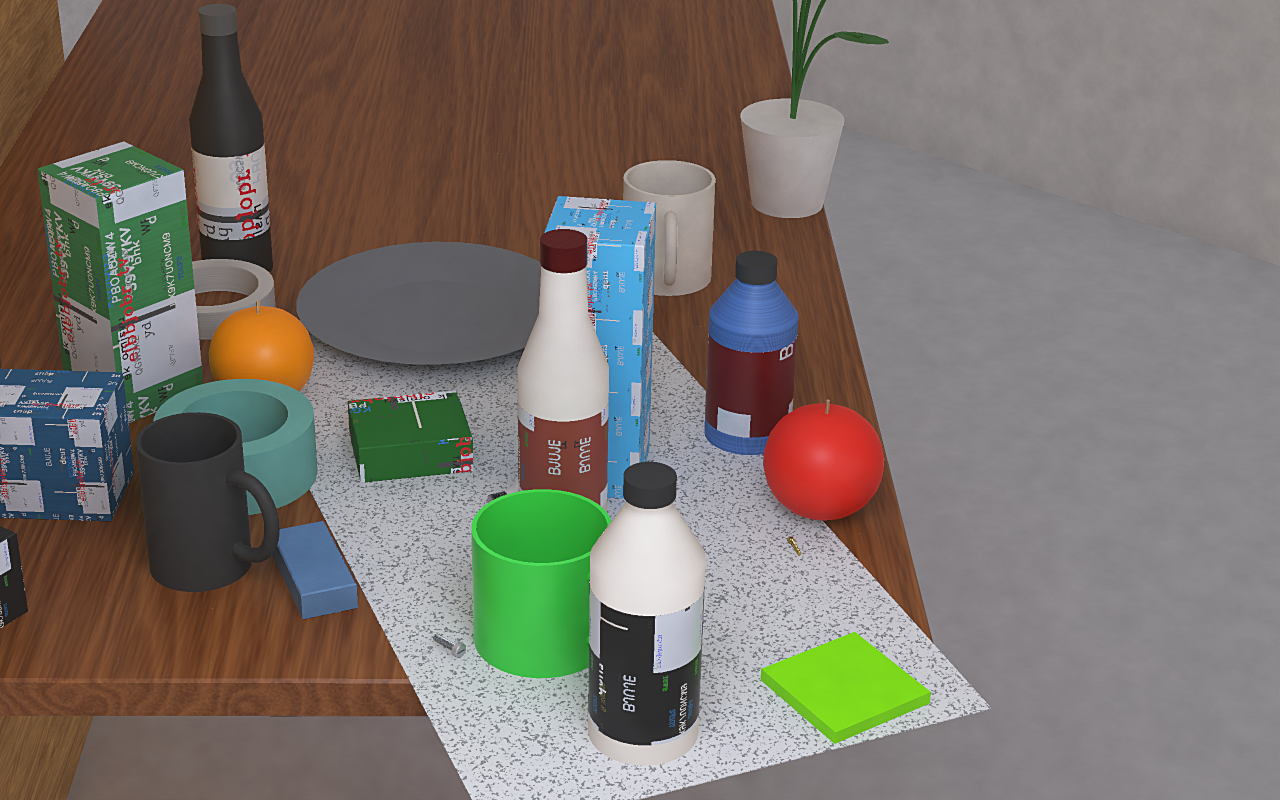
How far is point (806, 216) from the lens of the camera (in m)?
1.924

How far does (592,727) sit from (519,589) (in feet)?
0.315

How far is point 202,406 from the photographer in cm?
150.9

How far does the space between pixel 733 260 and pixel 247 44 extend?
0.735m

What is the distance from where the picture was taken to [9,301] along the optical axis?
1.740 m

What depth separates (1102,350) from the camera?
3746 millimetres

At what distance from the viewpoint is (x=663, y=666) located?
3.930ft

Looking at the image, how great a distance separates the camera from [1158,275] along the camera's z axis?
4.022 metres

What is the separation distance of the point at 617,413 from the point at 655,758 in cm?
30.3

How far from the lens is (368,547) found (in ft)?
4.684

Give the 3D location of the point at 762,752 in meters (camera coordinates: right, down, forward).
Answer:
(0.073, 0.210, 1.245)

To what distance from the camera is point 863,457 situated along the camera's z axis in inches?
56.32

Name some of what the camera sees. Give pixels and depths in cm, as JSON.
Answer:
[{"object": "box", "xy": [123, 271], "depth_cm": 151.3}]

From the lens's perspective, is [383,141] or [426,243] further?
[383,141]

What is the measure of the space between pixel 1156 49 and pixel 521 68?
217.8 centimetres

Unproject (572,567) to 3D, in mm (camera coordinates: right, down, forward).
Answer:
(-41, 102, 1269)

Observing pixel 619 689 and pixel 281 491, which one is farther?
pixel 281 491

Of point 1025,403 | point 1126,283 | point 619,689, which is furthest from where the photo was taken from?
point 1126,283
